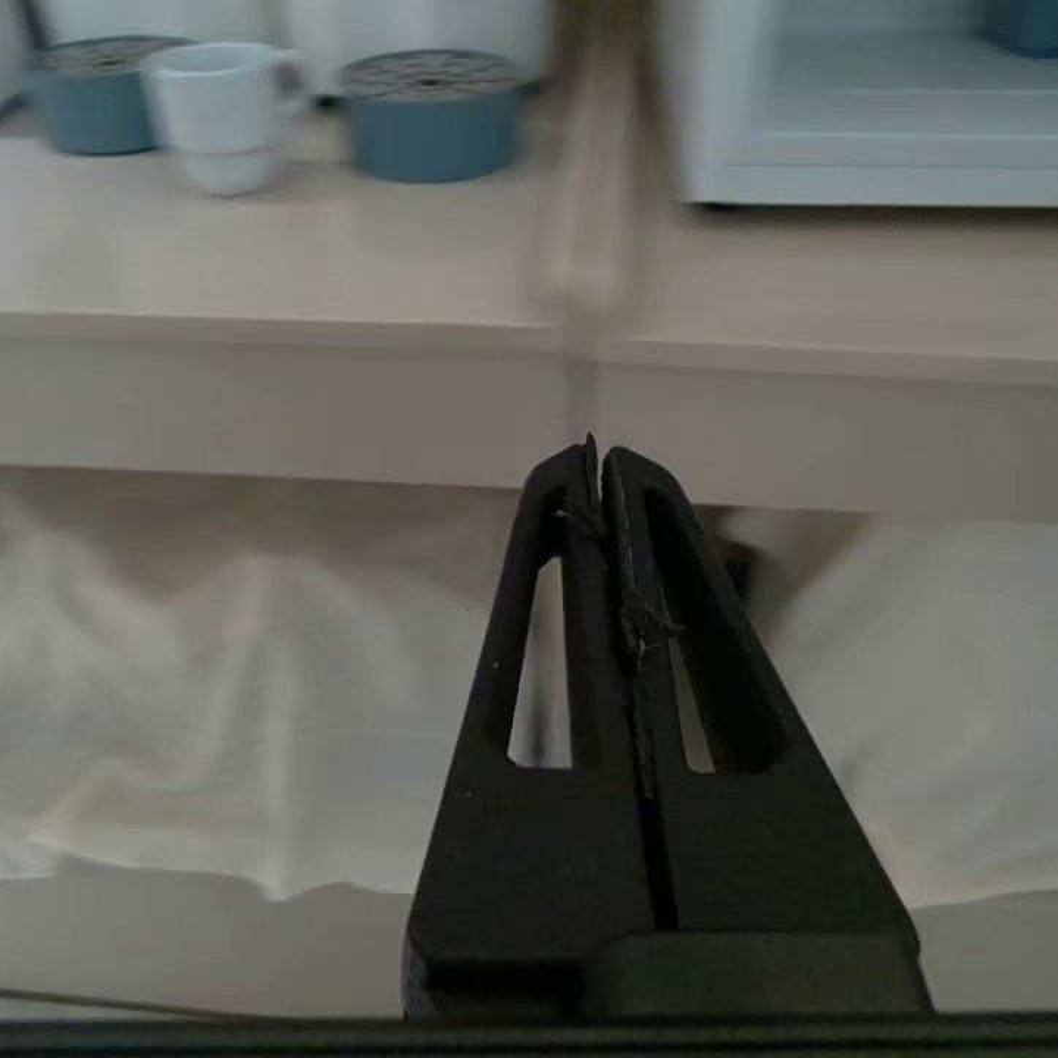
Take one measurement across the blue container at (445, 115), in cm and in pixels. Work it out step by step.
Actual size ≈ 10.5 cm
Opposite edges: (348, 122), (520, 110)
Apparent size = √((520 - 348)² + (122 - 110)²) = 172 px
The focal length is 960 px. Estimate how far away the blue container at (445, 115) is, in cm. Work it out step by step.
Depth = focal length × actual size / apparent size = 960 × 10.5 / 172 = 58.6 cm
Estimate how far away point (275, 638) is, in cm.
74.2
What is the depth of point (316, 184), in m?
0.592
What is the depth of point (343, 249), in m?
0.518
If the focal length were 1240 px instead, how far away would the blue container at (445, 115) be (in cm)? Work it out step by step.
Depth = focal length × actual size / apparent size = 1240 × 10.5 / 172 = 75.7 cm
